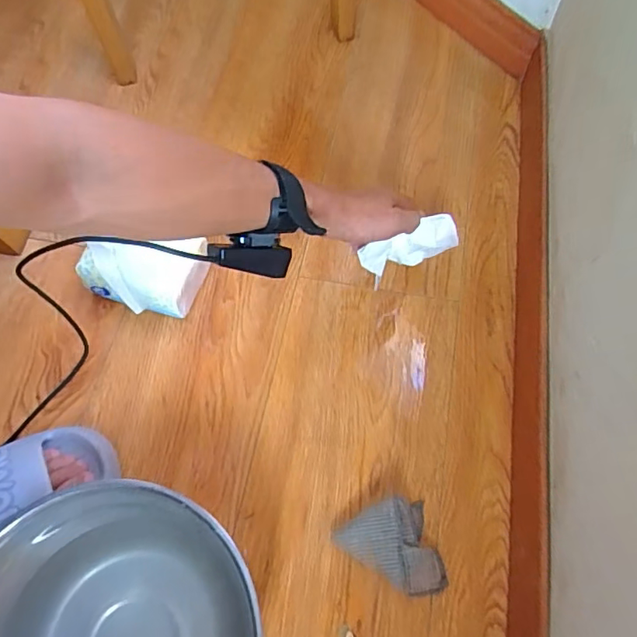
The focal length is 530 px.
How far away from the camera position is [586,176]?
0.577m

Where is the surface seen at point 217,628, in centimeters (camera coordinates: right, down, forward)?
(-8.9, 27.2, 46.3)

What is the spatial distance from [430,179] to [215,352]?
1.183 feet

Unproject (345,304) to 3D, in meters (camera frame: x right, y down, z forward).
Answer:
(0.032, -0.016, 0.623)

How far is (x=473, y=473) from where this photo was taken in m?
0.535

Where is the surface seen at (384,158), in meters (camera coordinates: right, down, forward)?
(0.089, -0.216, 0.716)

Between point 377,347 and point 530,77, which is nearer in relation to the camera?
point 377,347

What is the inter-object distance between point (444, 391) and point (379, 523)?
163 millimetres

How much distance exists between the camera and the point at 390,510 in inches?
19.26

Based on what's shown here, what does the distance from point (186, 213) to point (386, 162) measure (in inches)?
16.38

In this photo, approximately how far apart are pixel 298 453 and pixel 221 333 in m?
0.165

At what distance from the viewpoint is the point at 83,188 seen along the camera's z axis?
31.4cm

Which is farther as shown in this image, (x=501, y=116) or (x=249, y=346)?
(x=501, y=116)

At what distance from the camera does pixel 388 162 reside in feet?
2.337

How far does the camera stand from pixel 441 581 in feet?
1.597

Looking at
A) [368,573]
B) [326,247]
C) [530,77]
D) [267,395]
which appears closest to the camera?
[368,573]

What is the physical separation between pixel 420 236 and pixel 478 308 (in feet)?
0.382

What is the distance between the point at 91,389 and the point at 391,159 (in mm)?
477

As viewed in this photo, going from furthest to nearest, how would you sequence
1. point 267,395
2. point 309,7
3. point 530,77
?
1. point 309,7
2. point 530,77
3. point 267,395

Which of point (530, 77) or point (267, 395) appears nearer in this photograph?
point (267, 395)

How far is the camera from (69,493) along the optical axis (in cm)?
44.2

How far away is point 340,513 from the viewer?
1.710 feet

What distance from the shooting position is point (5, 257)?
67.7 centimetres
